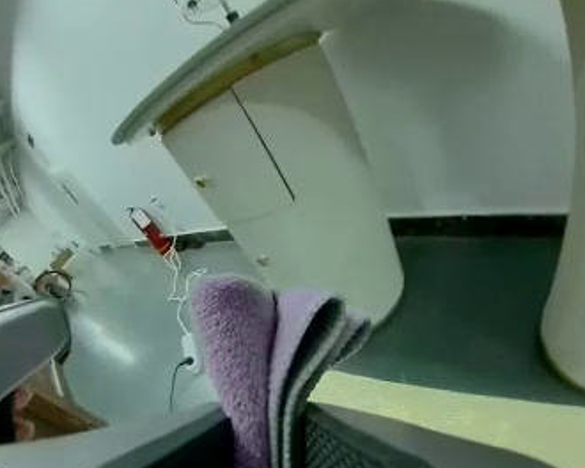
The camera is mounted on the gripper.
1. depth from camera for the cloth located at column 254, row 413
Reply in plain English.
The cloth located at column 254, row 413 sits about 0.080 m away.
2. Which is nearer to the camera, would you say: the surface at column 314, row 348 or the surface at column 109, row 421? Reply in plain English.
The closer one is the surface at column 314, row 348.
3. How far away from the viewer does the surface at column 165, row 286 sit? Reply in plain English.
1.612 m from the camera.
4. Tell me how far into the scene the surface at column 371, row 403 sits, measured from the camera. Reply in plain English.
0.208 m or so.
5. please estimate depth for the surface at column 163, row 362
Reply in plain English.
Close to 1.030 m.
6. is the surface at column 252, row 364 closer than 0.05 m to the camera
No
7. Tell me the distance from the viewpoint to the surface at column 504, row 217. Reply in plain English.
It's about 0.748 m away.
